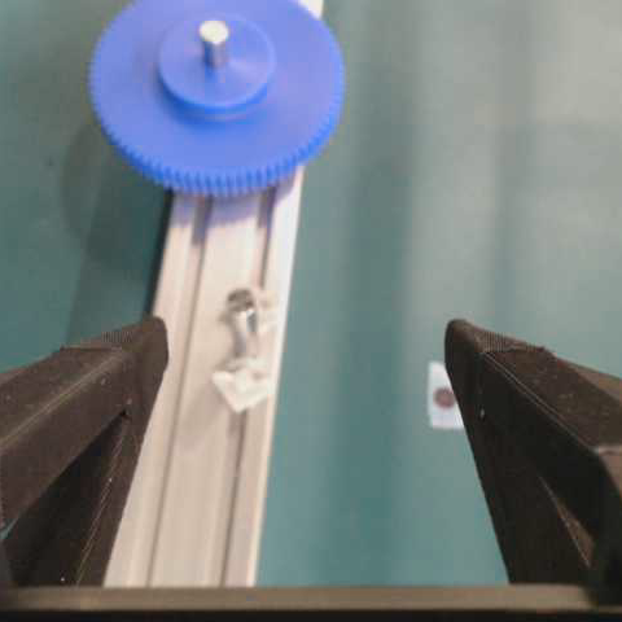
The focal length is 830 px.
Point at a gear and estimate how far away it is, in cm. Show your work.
Position in the image: (218, 93)
Edge pixels: (92, 98), (342, 98)
Size in the image = 342 - 92 = 250 px
Actual size ≈ 11.9 cm
Distance from the camera = focal length * actual size / size in the image = 830 * 11.9 / 250 = 39.5 cm
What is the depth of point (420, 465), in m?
0.386
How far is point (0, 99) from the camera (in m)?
0.458
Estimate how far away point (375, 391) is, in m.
0.398
